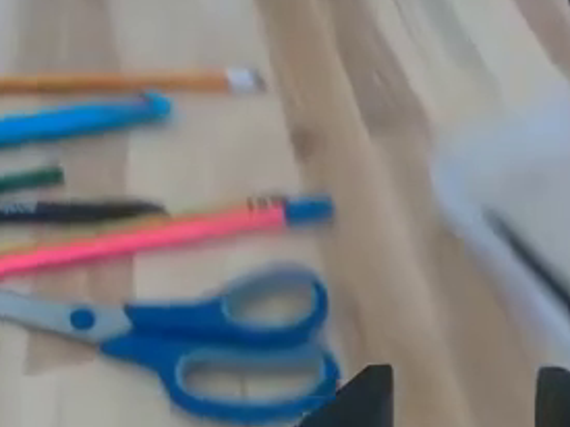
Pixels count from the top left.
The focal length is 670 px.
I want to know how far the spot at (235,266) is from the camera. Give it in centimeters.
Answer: From the lens, the spot at (235,266) is about 33 centimeters away.
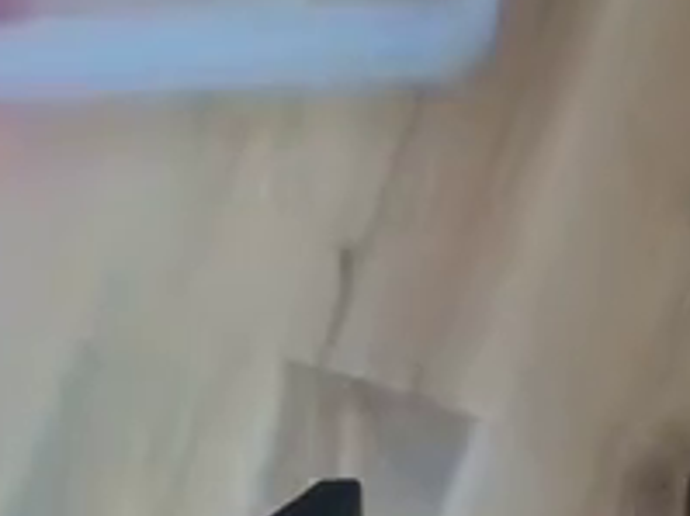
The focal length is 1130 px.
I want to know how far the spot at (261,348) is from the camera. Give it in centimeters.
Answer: From the lens, the spot at (261,348) is about 23 centimeters away.
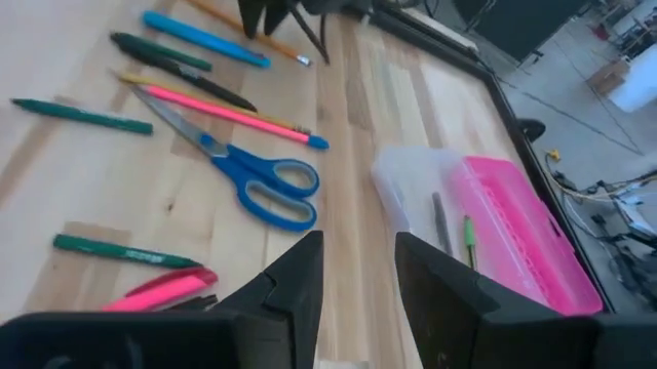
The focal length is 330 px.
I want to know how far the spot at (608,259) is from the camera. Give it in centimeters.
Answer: From the lens, the spot at (608,259) is about 246 centimeters away.
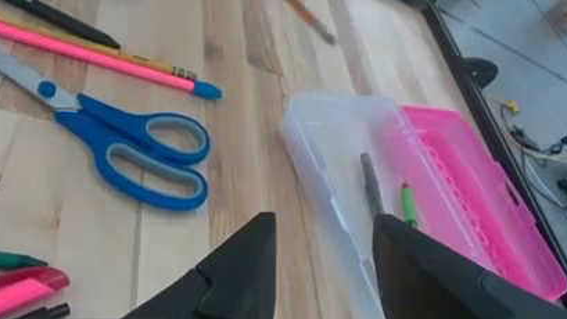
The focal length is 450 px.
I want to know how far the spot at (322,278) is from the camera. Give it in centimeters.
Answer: From the lens, the spot at (322,278) is about 32 centimeters away.
